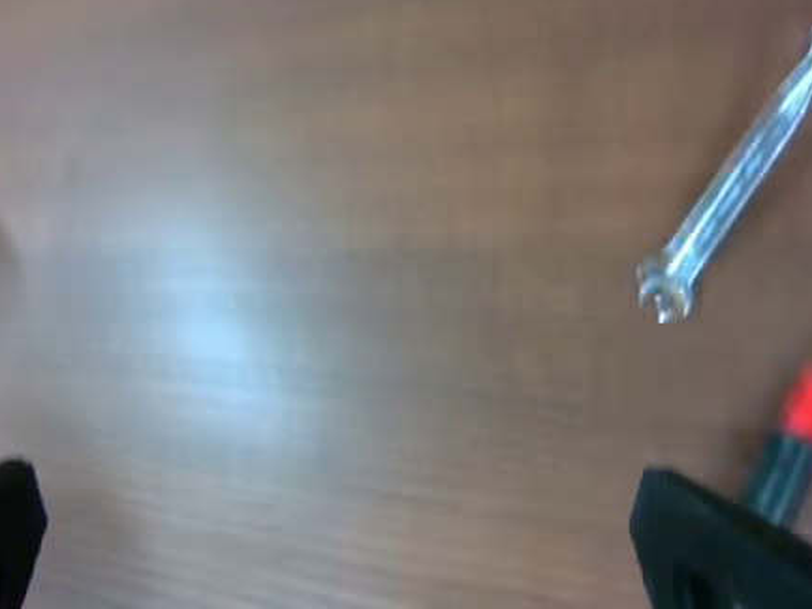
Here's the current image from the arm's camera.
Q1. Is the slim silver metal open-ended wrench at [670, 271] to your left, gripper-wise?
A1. No.

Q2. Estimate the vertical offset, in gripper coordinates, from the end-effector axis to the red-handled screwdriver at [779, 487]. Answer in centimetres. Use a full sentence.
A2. The gripper's vertical error to the red-handled screwdriver at [779, 487], expressed in its own frame, is 9.2 cm down.

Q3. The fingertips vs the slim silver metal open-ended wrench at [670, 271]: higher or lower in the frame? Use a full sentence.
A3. The fingertips are lower in the frame.

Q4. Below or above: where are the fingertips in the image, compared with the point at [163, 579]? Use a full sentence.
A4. In the image, the fingertips are above the point at [163, 579].

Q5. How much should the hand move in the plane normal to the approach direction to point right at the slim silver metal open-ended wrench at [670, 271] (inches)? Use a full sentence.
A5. To line the gripper up with the slim silver metal open-ended wrench at [670, 271] in its own frame, it should move 5.6 in right and 1.5 in down.

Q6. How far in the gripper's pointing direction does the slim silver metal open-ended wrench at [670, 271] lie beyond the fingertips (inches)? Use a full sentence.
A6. Moving straight along its axis, the tool tip reaches the level of the slim silver metal open-ended wrench at [670, 271] after 6.5 in.

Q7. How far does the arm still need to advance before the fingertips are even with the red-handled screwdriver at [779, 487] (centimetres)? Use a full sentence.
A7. The remaining forward travel before the fingers are even with the red-handled screwdriver at [779, 487] is 9.6 cm.

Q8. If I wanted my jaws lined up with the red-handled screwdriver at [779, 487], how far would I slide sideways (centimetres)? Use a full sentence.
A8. The horizontal offset in the image from the tool tip to the red-handled screwdriver at [779, 487] is 16.0 cm right.

